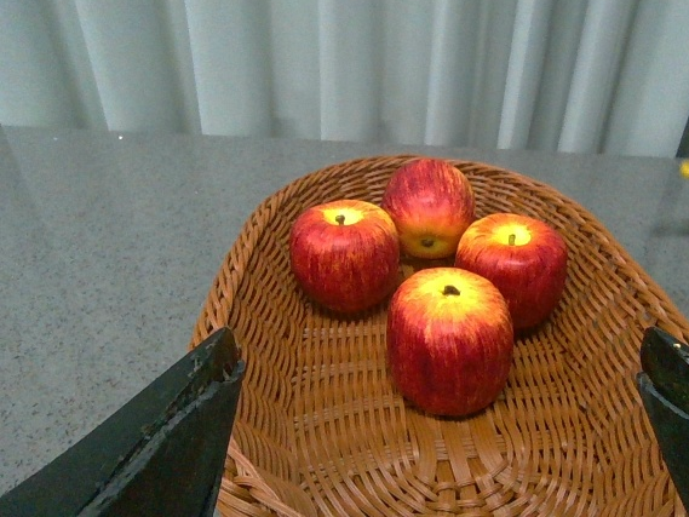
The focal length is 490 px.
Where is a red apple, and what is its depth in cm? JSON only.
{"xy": [517, 251], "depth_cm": 28.1}
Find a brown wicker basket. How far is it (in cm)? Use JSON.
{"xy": [329, 443], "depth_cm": 23.7}
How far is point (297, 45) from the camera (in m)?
0.636
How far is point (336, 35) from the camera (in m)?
0.584
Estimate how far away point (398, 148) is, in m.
0.651
